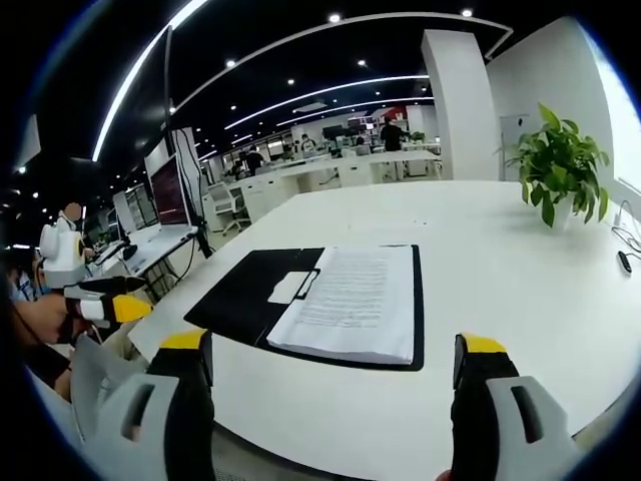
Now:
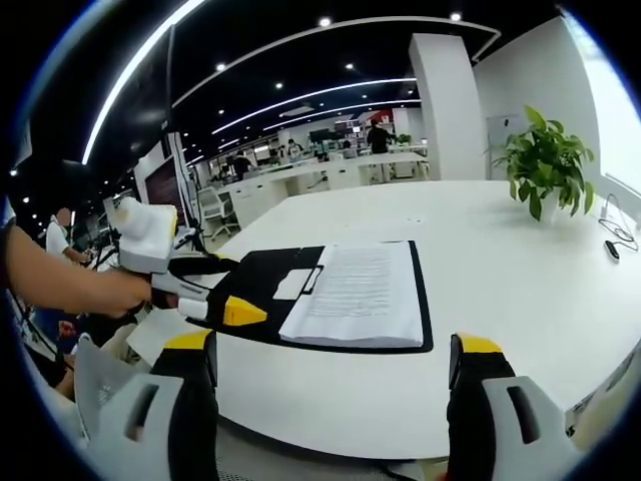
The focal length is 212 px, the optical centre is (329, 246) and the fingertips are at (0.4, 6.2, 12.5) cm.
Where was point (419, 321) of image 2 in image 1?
[411, 335]
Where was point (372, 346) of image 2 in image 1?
[359, 360]
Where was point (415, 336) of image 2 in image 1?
[404, 353]
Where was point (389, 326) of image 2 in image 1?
[377, 339]
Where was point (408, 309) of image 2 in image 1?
[400, 321]
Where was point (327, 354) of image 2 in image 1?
[315, 364]
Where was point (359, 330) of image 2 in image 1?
[346, 342]
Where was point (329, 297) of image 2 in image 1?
[321, 303]
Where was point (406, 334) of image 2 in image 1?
[395, 351]
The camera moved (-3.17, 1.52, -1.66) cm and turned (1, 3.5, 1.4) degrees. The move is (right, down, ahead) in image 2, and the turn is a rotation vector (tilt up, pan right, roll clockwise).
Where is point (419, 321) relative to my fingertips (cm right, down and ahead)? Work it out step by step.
Same point in image 1: (411, 335)
Lens distortion: noticeable, but triangulation still works here
Corrected for the turn = (411, 335) rotated by (-1, -3.5, -1.4) degrees = (399, 336)
Shift in x = 399 − 419 = -20 px
Pixels from centre = 399 − 329 = 70 px
Depth = (focal length × move right − pixels from centre × move ahead) ÷ shift = (212 × (-3.17) − 70 × (-1.66)) ÷ (-20) = (-672.04 − (-116.2)) ÷ (-20) = -555.84 ÷ (-20) = 27.8 cm
Right of the camera ≈ 13.2 cm
Down from the camera ≈ 11.1 cm
From the fingertips = (right, down, depth) − fingertips = (13.2, 11.1, 27.8) − (0.4, 6.2, 12.5) = (12.8, 4.9, 15.3) cm
Is that point where the fingertips would close? no
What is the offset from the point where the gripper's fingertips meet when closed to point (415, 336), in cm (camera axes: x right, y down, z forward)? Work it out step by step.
Same point in image 1: (404, 353)
Lens distortion: noticeable, but triangulation still works here
Corrected for the turn = (404, 353) rotated by (-1, -3.5, -1.4) degrees = (393, 354)
Shift in x = 393 − 415 = -22 px
Pixels from centre = 393 − 329 = 64 px
Depth = (focal length × move right − pixels from centre × move ahead) ÷ shift = (212 × (-3.17) − 64 × (-1.66)) ÷ (-22) = (-672.04 − (-106.24)) ÷ (-22) = -565.8 ÷ (-22) = 25.7 cm
Right of the camera ≈ 11.9 cm
Down from the camera ≈ 12.5 cm
From the fingertips = (right, down, depth) − fingertips = (11.9, 12.5, 25.7) − (0.4, 6.2, 12.5) = (11.5, 6.3, 13.2) cm
Is that point where the fingertips would close? no
